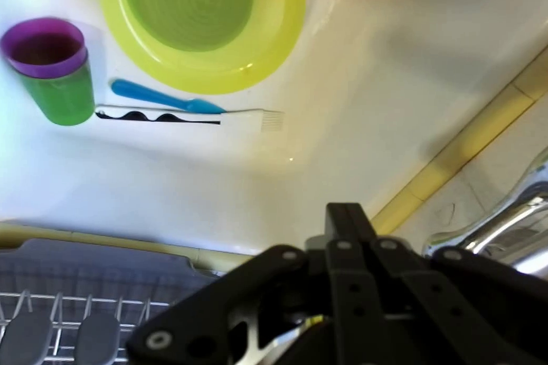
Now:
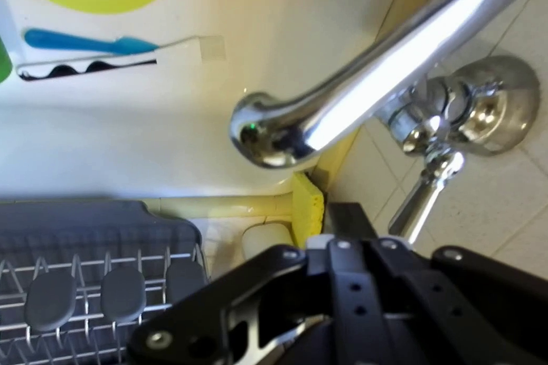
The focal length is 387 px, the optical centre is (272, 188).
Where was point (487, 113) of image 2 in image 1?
hidden
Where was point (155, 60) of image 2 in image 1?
[219, 122]
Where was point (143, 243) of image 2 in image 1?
[177, 289]
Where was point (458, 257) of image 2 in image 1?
on the gripper
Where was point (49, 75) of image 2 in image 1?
[122, 117]
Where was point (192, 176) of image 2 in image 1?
[231, 234]
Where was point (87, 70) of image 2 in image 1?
[157, 119]
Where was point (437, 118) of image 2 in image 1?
hidden
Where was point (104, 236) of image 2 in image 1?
[144, 279]
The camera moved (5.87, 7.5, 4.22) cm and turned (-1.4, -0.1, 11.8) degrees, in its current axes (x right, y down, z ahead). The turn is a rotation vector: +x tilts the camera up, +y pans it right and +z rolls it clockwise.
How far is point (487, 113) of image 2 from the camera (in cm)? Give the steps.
Same point in image 1: hidden, so can't triangulate
Depth ≈ 26.2 cm
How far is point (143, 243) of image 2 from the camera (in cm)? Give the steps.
Same point in image 1: (177, 289)
Lens distortion: small
Without the rotation = (177, 289) rotated by (1.4, 0.1, -11.8) degrees = (200, 296)
Parallax in x = 200 − 143 = 57 px
Pixels from centre = 200 − 272 = -72 px
Depth = (focal length × move right − pixels from centre × move ahead) ÷ parallax = (387 × 5.87 − (-72) × 4.22) ÷ 57 = (2271.69 − (-303.84)) ÷ 57 = 2575.53 ÷ 57 = 45.2 cm
